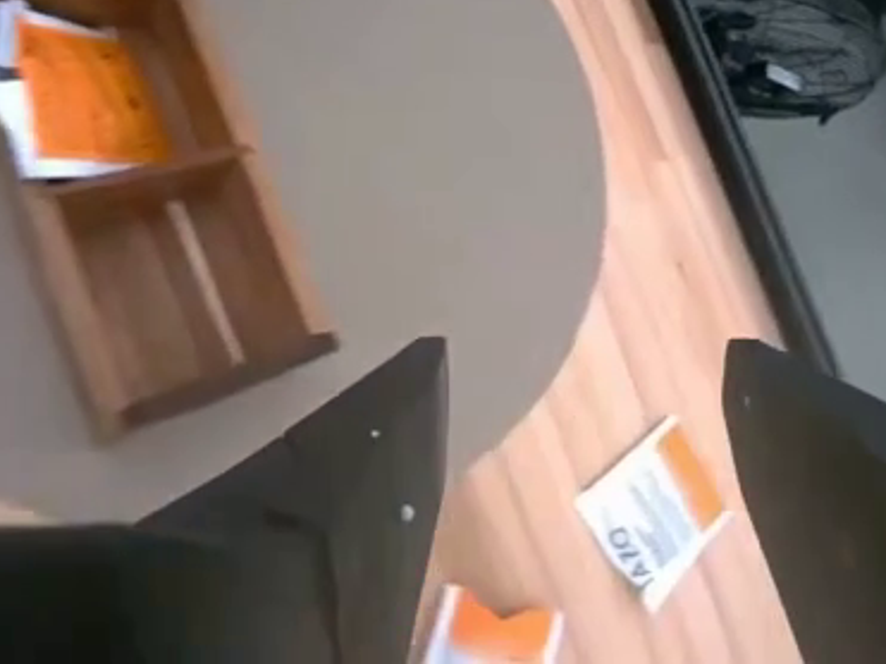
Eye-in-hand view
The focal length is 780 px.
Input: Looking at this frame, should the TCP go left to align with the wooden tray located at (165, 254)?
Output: yes
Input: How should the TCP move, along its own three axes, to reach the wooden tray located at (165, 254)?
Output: left 0.150 m, down 0.056 m, forward 0.183 m
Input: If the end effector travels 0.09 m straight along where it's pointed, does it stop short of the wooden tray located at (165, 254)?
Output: yes
